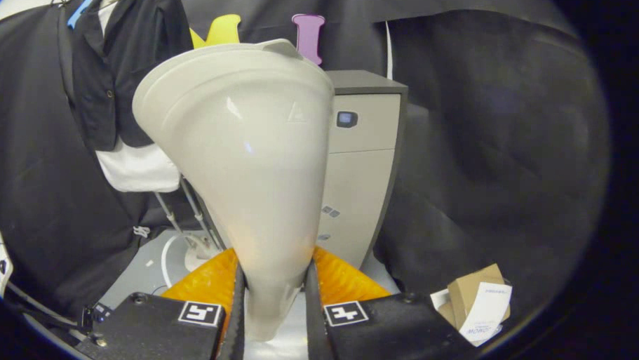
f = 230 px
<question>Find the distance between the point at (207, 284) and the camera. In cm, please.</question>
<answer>9 cm</answer>
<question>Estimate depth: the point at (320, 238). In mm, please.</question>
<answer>691 mm</answer>
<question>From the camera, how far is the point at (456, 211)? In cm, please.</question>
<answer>74 cm</answer>
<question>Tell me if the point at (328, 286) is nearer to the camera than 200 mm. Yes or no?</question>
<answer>Yes</answer>
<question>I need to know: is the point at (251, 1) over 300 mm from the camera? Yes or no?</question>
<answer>Yes</answer>
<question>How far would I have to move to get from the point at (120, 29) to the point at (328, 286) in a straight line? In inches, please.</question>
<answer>30 in</answer>
